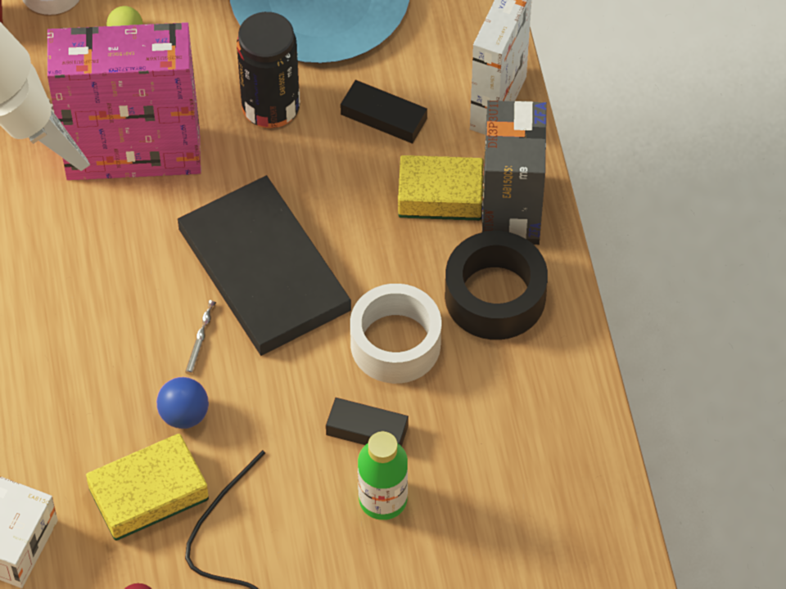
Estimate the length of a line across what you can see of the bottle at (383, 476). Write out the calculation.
Physical size ≈ 5.2 cm
Edge pixels: (358, 476), (407, 476)
Apparent size = 407 − 358 = 49 px
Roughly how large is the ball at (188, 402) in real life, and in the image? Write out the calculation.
Physical size ≈ 5.6 cm
Edge pixels: (156, 402), (208, 402)
Apparent size = 208 − 156 = 52 px
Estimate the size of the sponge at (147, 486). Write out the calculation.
Physical size ≈ 11.4 cm
Edge pixels: (98, 508), (196, 465)
Apparent size = √((196 − 98)² + (508 − 465)²) = 107 px
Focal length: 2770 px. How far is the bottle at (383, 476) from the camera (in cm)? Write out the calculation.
Distance = focal length × physical size ÷ apparent size = 2770 × 5.2 ÷ 49 = 294.0 cm
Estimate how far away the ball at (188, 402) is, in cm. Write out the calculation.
Distance = focal length × physical size ÷ apparent size = 2770 × 5.6 ÷ 52 = 298.3 cm
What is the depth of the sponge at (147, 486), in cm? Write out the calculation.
Distance = focal length × physical size ÷ apparent size = 2770 × 11.4 ÷ 107 = 295.1 cm
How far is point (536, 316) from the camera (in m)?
3.095
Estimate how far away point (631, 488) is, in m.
3.001
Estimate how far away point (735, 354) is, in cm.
395.7
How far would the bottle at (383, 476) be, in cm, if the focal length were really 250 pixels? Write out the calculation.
Distance = focal length × physical size ÷ apparent size = 250 × 5.2 ÷ 49 = 26.5 cm
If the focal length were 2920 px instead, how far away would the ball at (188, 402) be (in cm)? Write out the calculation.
Distance = focal length × physical size ÷ apparent size = 2920 × 5.6 ÷ 52 = 314.5 cm
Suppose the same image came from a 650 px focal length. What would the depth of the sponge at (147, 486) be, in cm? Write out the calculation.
Distance = focal length × physical size ÷ apparent size = 650 × 11.4 ÷ 107 = 69.3 cm
